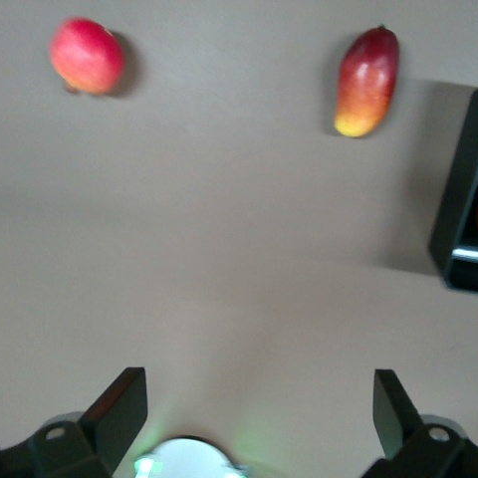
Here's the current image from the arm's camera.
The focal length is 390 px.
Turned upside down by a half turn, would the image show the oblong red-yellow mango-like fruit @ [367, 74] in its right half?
no

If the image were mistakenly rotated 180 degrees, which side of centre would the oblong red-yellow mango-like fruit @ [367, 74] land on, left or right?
left

